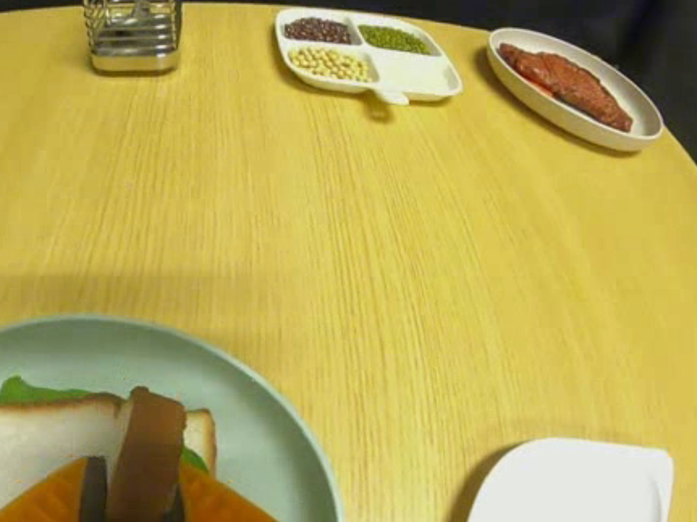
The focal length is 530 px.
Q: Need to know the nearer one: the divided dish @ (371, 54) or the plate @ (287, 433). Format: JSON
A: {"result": "plate"}
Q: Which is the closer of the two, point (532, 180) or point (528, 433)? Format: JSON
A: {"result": "point (528, 433)"}
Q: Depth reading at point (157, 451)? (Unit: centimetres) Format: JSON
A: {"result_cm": 11.8}
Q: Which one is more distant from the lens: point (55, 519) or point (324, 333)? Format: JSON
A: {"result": "point (324, 333)"}
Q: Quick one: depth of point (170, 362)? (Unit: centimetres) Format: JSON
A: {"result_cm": 21.1}
